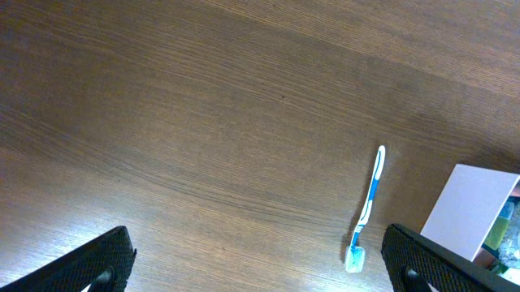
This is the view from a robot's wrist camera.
Tell me if the blue-and-white toothbrush is further right than the fingers.
yes
How far should the fingers shift up or down, in the wrist frame, to be in line with the blue-and-white toothbrush (mm)? Digits only. Positive means down.
246
camera to the blue-and-white toothbrush distance pls
[mm] Digits only.
388
